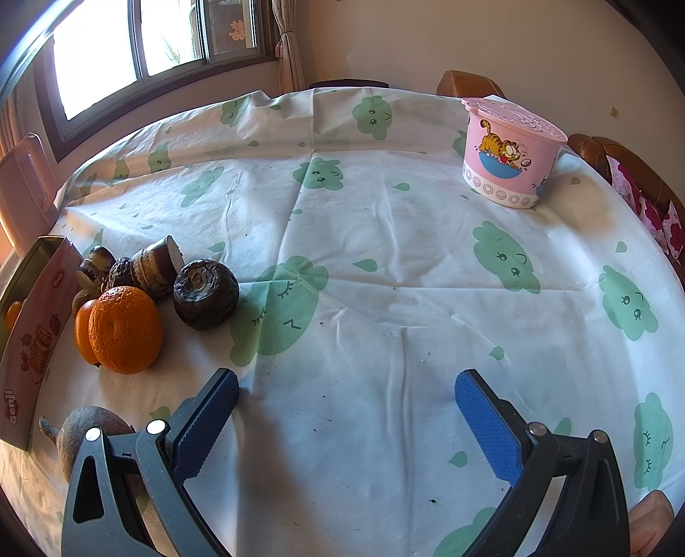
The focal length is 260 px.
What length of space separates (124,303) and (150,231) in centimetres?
12.9

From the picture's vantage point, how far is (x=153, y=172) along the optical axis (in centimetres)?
26.4

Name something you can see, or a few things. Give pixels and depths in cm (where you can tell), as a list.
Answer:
- large orange [126,330]: 9.3 cm
- tablecloth [385,239]: 16.5 cm
- open pink box [30,342]
- pink lidded tub [511,158]: 16.2 cm
- smaller orange [82,330]

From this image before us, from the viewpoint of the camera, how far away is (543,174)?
0.163 meters

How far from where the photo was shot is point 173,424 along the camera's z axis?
62mm

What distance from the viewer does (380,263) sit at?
0.152 meters

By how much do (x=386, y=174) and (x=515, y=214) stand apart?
0.124 metres

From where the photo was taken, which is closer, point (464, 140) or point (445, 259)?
point (445, 259)

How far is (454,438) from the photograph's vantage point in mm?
94

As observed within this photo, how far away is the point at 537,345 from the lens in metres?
0.117

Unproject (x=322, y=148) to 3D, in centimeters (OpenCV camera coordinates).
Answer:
(-2.4, -15.8, 25.3)

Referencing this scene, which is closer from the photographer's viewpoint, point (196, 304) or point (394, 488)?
point (394, 488)

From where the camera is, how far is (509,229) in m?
0.177

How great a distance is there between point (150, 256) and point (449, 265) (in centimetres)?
18.0

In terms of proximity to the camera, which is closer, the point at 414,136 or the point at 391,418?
the point at 391,418

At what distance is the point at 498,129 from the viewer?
0.150 m

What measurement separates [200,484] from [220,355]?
0.214ft

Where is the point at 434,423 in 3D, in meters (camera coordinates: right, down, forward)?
(0.039, 0.056, 0.099)
